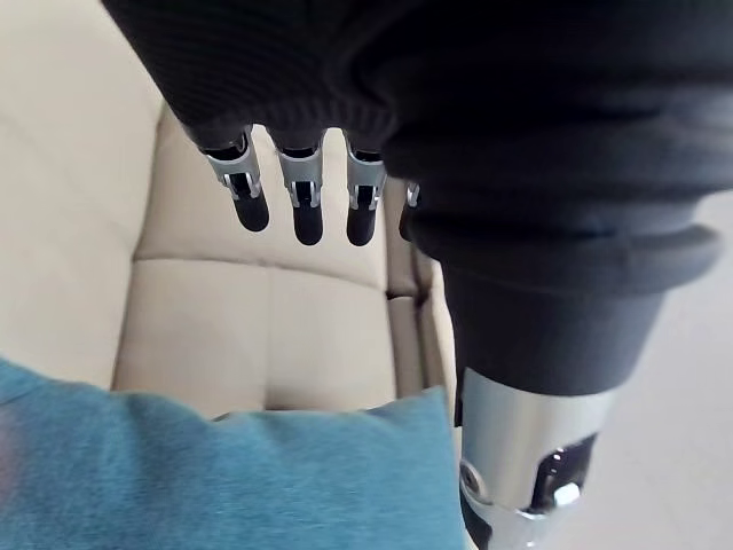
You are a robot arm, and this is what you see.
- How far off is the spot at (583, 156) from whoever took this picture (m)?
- 0.044m
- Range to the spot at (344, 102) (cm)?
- 6.8cm
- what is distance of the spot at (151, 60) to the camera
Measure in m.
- 0.069m
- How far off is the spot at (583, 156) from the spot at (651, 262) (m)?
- 0.021m
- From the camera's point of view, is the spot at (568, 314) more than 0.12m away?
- no
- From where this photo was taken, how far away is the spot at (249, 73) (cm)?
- 6.7cm
